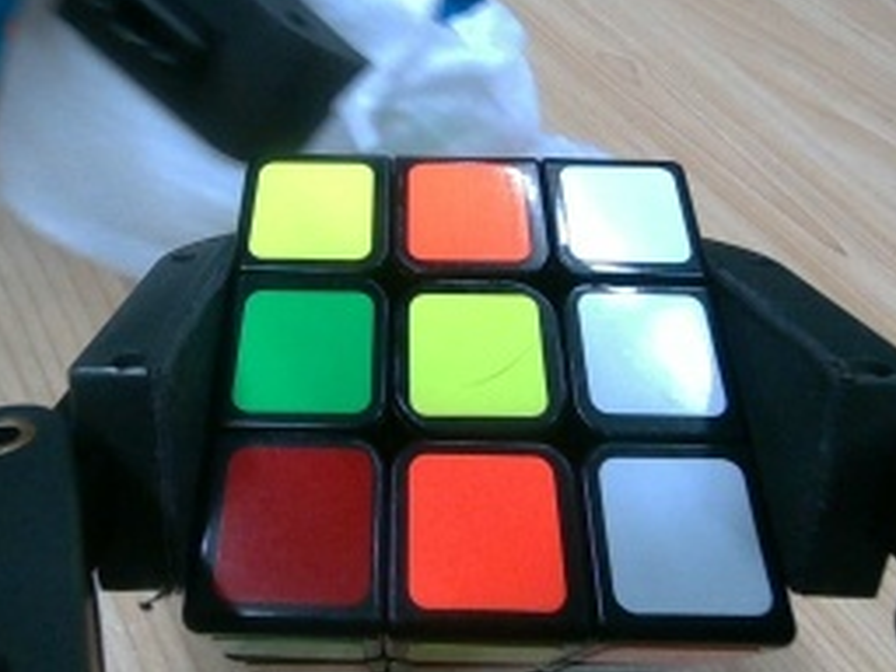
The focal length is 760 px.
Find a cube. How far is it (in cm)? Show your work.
Pixel: (484, 407)
Edges: (218, 416), (740, 416)
Apparent span = 740 − 218 = 522 px
True span ≈ 4.9 cm
Depth = focal length × true span ÷ apparent span = 760 × 4.9 ÷ 522 = 7.1 cm
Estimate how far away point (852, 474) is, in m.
0.062
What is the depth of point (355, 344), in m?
0.074
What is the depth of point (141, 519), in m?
0.065
